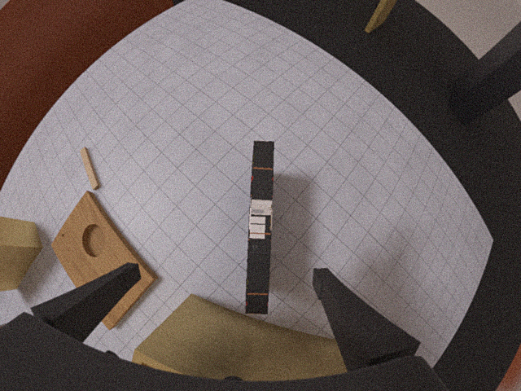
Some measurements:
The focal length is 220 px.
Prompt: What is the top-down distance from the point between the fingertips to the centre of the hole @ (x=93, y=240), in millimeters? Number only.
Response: 190

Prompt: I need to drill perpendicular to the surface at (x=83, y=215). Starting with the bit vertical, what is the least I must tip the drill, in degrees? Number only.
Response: 0

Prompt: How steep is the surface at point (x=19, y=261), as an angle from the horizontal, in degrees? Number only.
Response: 90

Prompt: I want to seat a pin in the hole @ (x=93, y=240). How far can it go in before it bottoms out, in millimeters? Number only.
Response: 12

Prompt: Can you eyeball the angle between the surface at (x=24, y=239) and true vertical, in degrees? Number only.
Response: 0

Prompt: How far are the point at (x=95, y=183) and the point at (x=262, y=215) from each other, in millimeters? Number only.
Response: 246

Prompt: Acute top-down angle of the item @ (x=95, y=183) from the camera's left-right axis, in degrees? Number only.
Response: 53

